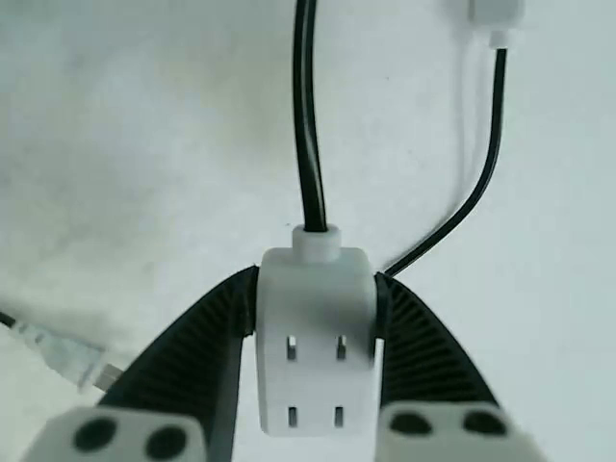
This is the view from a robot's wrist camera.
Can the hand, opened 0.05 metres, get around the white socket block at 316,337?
yes
